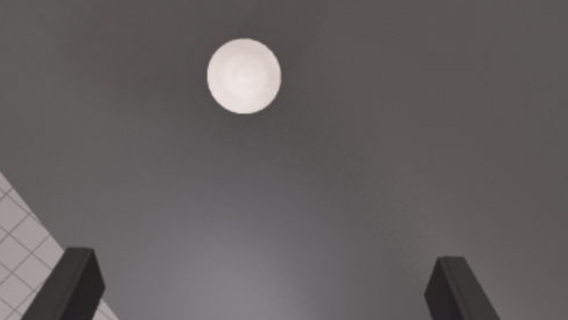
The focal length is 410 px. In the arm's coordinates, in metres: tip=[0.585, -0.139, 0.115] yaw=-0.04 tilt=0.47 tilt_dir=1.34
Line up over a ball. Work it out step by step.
Ball: at (244, 76)
Spot straight below the gripper: (248, 185)
Gap right in the image ≈ -0.005 m
Gap up in the image ≈ 0.064 m
Image right, in the arm's axes = (cos(yaw), sin(yaw)) = (cos(-0.04), sin(-0.04)) = (0.999, -0.040)
Image up, in the arm's axes = (-sin(yaw), cos(yaw)) = (0.040, 0.999)
Move = gap right × image right + gap up × image up = -0.005 × (0.999, -0.040) + 0.064 × (0.040, 0.999) = (-0.002, 0.064) m
Goal = tip + move = (0.585, -0.139) + (-0.002, 0.064) = (0.583, -0.075) m
Length of the move = √((-0.002)² + 0.064²) = 0.064 m
Lined up already (within 0.02 m)? 0.064 ≥ 0.02, so no
